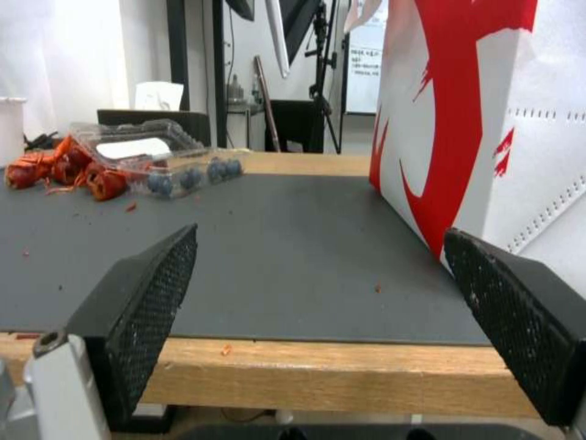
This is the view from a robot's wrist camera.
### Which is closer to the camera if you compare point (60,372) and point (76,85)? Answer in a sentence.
In this photo, of point (60,372) and point (76,85), the one closer to the camera is point (60,372).

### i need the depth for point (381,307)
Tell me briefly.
The picture puts point (381,307) at a depth of 198mm.

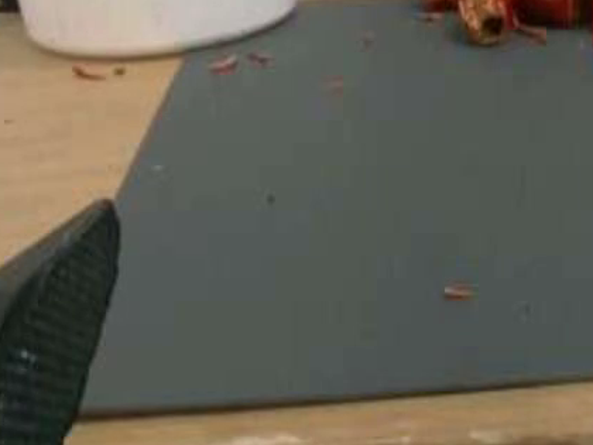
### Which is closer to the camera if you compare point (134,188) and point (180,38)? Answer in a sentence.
In this photo, of point (134,188) and point (180,38), the one closer to the camera is point (134,188).

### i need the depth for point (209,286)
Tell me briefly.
The picture puts point (209,286) at a depth of 208mm.

